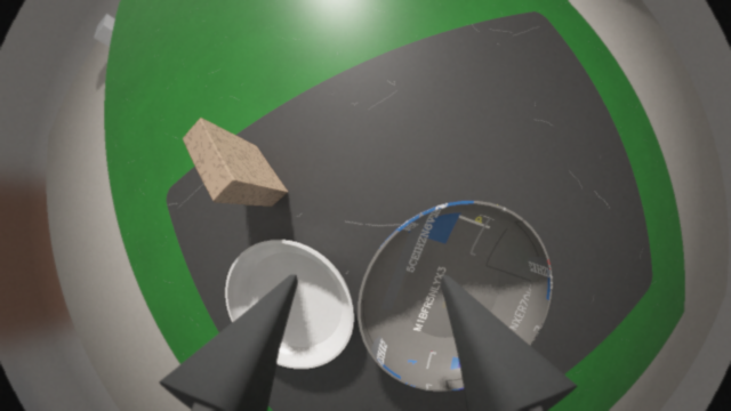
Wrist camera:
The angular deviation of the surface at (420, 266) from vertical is 88 deg.
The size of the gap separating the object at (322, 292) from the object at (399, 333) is 0.7 cm.
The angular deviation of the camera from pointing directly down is 5 deg.
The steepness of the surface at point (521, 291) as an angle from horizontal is 37 deg.
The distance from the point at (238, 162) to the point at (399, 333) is 15.3 cm.
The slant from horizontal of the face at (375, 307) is 45 deg.
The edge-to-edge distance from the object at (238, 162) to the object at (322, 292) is 2.5 cm.
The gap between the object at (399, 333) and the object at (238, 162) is 7.7 cm.
